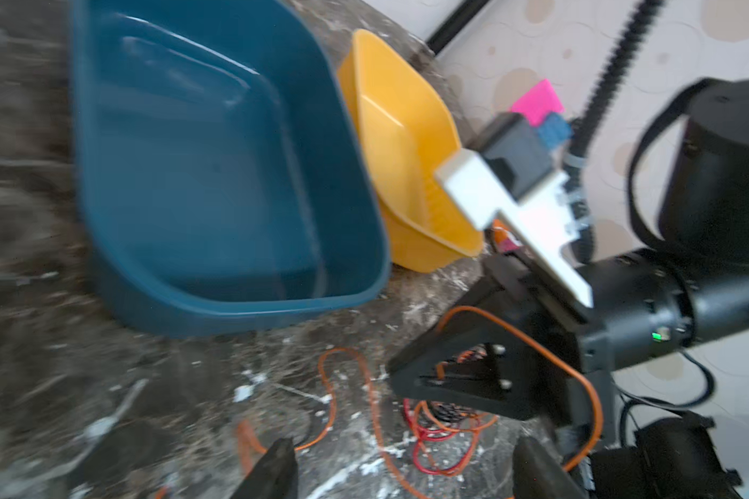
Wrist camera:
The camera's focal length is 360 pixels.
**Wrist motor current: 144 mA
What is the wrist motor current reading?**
The wrist motor current is 144 mA.

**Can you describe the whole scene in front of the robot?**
A dark blue container and a yellow one sit on a dark marbled surface, with orange and red cords lying nearby. A black robot arm with a white bracket and cables reaches in from the right. Behind it is a pale surface patterned with beige circles.

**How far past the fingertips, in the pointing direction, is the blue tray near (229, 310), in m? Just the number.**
0.063

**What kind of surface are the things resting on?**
A dark marbled surface with white veins

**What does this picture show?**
It shows a black robot arm beside a blue container and a yellow container, with some loose orange and red cords on a dark marbled surface.

